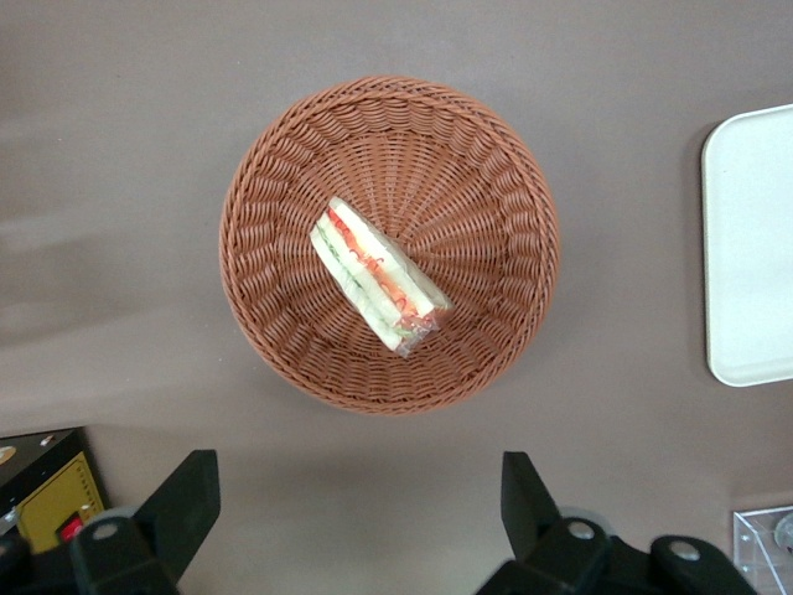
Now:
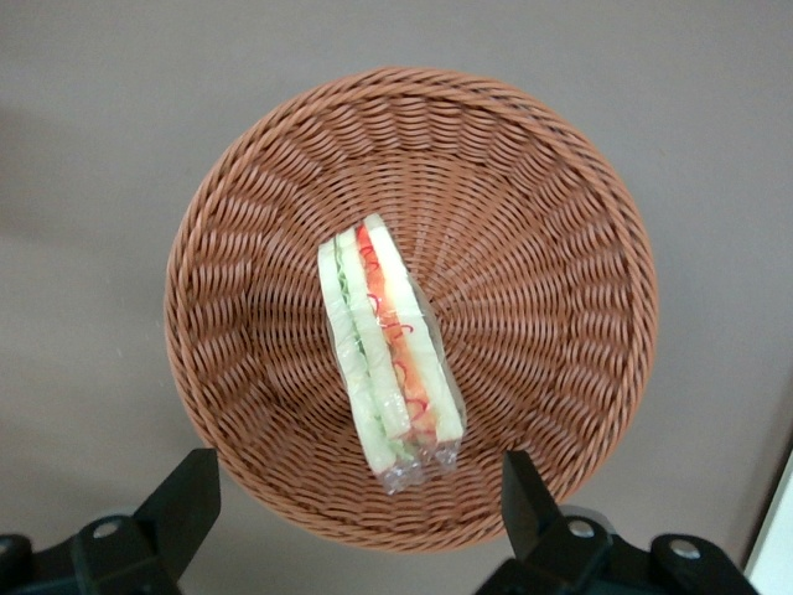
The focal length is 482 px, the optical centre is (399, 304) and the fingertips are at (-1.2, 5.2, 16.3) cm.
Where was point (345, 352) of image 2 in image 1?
[349, 291]
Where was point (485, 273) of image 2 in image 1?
[423, 201]
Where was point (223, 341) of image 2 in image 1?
[279, 321]
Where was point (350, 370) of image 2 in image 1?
[356, 299]
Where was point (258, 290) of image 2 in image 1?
[286, 280]
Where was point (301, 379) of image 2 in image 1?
[340, 325]
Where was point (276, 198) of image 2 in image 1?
[269, 216]
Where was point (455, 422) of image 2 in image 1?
[426, 301]
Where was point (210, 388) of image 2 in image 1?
[285, 353]
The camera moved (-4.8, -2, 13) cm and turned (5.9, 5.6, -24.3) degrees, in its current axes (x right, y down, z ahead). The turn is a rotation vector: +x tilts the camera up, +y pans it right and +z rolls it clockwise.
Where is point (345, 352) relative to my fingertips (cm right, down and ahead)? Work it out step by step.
Same point in image 1: (349, 291)
Lens distortion: small
With the camera's turn undone = (349, 291) rotated by (-5.9, -5.6, 24.3) degrees = (302, 310)
Shift in x = 302 - 345 = -43 px
Pixels from centre = 302 - 399 = -97 px
Depth = (focal length × move right - pixels from centre × move ahead) / shift = (482 × (-4.8) - (-97) × 13) / (-43) = (-2313.6 - (-1261)) / (-43) = -1052.6 / (-43) = 24.5 cm
Right of the camera = (x - centre x) × depth / focal length = (345 - 399) × 24.5 / 482 = -2.7 cm
Down from the camera = (y - centre y) × depth / focal length = (352 - 304) × 24.5 / 482 = 2.4 cm
From the fingertips = (right, down, depth) - fingertips = (-2.7, 2.4, 24.5) - (-1.2, 5.2, 16.3) = (-1.5, -2.8, 8.2) cm
Between the fingers? no
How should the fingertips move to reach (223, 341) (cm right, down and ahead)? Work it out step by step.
Same point in image 1: (279, 321)
Lens distortion: small
With the camera's turn undone = (279, 321) rotated by (-5.9, -5.6, 24.3) degrees = (222, 308)
Shift in y = 308 - 341 = -33 px
Pixels from centre = 308 - 304 = 4 px
Depth = (focal length × move down - pixels from centre × move ahead) / shift = (482 × (-2) - 4 × 13) / (-33) = (-964 - 52) / (-33) = -1016 / (-33) = 30.8 cm
Right of the camera = (x - centre x) × depth / focal length = (223 - 399) × 30.8 / 482 = -11.2 cm
Down from the camera = (y - centre y) × depth / focal length = (341 - 304) × 30.8 / 482 = 2.4 cm
From the fingertips = (right, down, depth) - fingertips = (-11.2, 2.4, 30.8) - (-1.2, 5.2, 16.3) = (-10.0, -2.8, 14.5) cm
Between the fingers? no
